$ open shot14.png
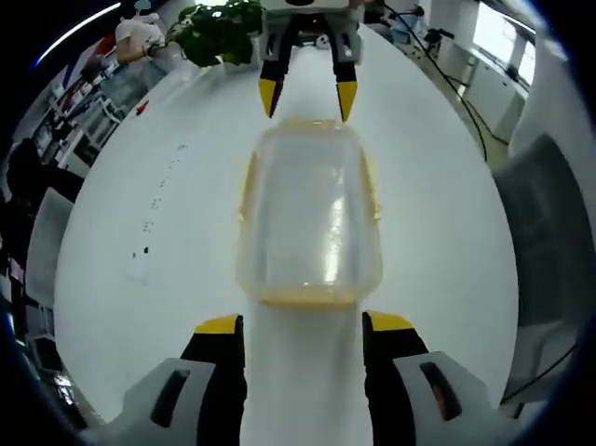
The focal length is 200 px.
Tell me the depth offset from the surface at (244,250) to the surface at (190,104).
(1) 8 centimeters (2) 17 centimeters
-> (2) 17 centimeters
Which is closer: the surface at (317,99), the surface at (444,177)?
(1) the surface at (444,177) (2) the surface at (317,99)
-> (1) the surface at (444,177)
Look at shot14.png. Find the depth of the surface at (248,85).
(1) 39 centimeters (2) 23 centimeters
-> (1) 39 centimeters
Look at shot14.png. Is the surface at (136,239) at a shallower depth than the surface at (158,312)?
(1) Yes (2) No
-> (2) No
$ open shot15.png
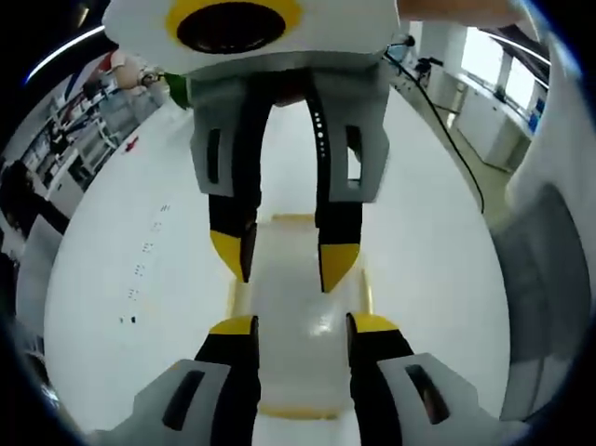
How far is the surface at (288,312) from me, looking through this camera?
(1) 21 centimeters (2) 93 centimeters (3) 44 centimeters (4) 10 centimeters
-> (1) 21 centimeters
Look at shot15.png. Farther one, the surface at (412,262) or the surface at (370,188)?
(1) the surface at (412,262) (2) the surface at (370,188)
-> (1) the surface at (412,262)
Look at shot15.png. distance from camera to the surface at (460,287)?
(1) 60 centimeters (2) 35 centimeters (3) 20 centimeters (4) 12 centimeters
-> (3) 20 centimeters
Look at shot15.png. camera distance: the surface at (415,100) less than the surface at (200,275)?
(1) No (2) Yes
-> (1) No
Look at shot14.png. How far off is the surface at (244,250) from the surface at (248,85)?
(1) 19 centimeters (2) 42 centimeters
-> (2) 42 centimeters
